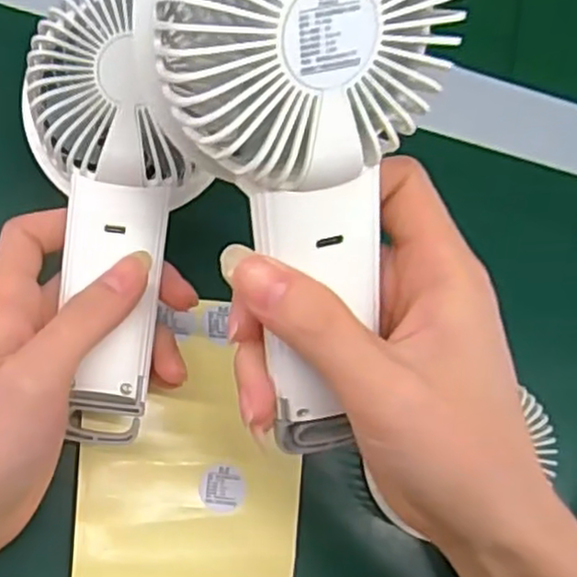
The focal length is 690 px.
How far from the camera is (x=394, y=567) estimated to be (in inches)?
15.58

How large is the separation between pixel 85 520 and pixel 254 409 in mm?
117

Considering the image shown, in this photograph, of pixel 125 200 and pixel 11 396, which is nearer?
pixel 11 396

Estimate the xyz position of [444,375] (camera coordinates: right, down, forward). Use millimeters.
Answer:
(46, 28, 224)

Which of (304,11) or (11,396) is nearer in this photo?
(304,11)

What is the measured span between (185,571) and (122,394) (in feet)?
0.341

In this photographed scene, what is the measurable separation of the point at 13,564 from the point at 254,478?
122 mm

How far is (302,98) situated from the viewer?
0.201m

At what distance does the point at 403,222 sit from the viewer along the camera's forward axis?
247mm

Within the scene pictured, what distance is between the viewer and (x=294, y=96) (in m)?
0.200

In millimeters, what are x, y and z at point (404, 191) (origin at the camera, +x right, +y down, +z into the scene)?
(35, -29, 249)

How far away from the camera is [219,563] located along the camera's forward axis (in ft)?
1.036

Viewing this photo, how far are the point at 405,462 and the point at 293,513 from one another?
132 millimetres

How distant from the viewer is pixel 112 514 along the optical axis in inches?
11.95

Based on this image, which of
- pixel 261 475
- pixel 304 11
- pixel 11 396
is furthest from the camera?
pixel 261 475

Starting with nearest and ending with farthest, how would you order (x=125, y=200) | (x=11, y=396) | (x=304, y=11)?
(x=304, y=11)
(x=11, y=396)
(x=125, y=200)

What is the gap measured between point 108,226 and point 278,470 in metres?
0.147

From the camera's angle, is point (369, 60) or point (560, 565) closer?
point (369, 60)

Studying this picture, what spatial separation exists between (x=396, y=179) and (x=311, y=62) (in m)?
0.065

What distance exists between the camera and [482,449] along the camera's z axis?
22.2cm

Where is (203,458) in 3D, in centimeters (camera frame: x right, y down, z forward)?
(-4.0, 8.2, 32.6)

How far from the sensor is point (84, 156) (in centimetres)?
26.8

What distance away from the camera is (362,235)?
0.233m
